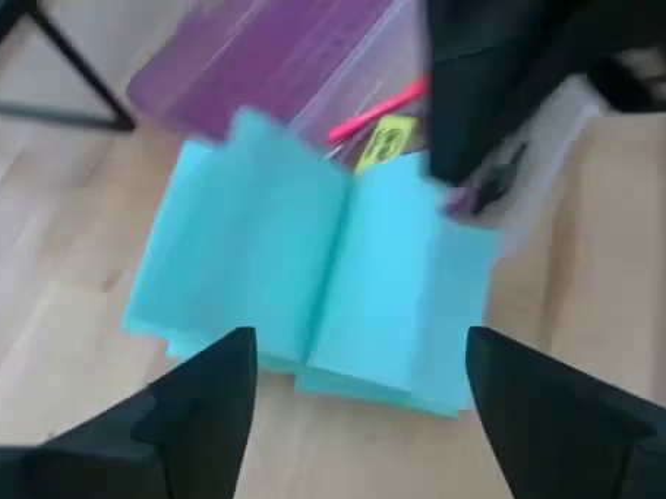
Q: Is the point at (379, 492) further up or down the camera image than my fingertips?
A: down
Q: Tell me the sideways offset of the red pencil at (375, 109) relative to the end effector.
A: right: 0.022 m
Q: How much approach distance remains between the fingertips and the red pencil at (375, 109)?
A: ~0.209 m
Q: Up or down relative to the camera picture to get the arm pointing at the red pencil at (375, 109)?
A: up
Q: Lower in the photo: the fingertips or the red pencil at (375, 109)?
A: the fingertips
